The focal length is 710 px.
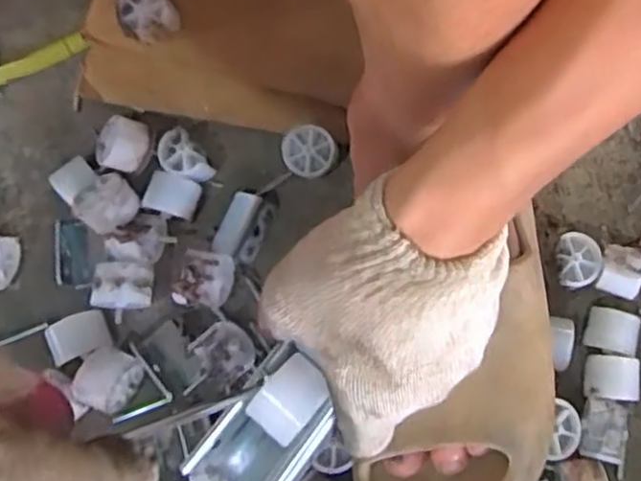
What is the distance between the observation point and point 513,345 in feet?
1.214

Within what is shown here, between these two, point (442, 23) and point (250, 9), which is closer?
point (442, 23)

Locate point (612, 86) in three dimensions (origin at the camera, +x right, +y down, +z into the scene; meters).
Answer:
(0.099, -0.052, 0.224)

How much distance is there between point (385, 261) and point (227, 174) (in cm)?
26.2

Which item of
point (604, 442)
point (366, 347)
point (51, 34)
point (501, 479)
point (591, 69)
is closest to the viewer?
point (591, 69)

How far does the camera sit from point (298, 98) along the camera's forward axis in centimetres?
50.0

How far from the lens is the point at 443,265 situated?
0.885 ft

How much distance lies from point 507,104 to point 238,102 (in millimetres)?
306

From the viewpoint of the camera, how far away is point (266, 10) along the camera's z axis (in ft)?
1.665

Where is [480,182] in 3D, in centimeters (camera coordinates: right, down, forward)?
(5.7, -2.1, 24.7)

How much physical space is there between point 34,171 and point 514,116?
399 millimetres

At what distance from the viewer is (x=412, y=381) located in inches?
12.04

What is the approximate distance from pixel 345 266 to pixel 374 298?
0.055ft

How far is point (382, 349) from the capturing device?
294mm

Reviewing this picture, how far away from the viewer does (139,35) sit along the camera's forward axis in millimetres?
504

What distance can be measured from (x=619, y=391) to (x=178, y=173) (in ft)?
1.038

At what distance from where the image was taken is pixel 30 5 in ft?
1.835

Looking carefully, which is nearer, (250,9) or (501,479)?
(501,479)

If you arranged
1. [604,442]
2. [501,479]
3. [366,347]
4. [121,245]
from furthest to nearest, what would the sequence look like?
[121,245]
[604,442]
[501,479]
[366,347]

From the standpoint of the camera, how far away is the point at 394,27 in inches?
10.37

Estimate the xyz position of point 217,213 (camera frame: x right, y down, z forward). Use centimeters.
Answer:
(-6.6, -2.0, 50.5)

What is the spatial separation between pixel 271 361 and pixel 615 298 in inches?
9.11

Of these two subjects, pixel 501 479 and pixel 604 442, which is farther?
pixel 604 442
